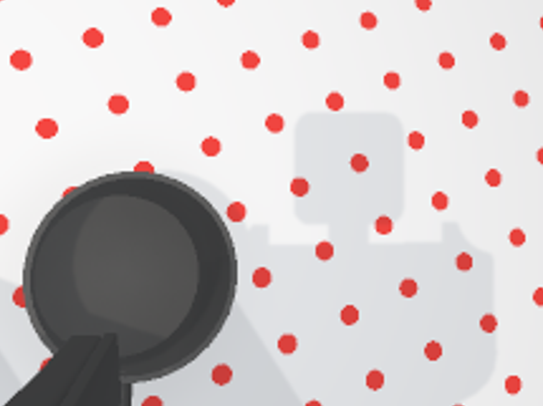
what is distance of the mug near x=132, y=276 to the camera Answer: 50.2 cm
Find the distance between the surface at x=145, y=1 and the camera. Answer: 51.8 cm
Please estimate how far the mug near x=132, y=276 lies from the surface at x=8, y=245. Answer: 6.6 cm
Work out how far the surface at x=392, y=245 is from the surface at x=294, y=97. Answer: 10.7 cm
Depth to the surface at x=405, y=230, please. Answer: 54.4 cm
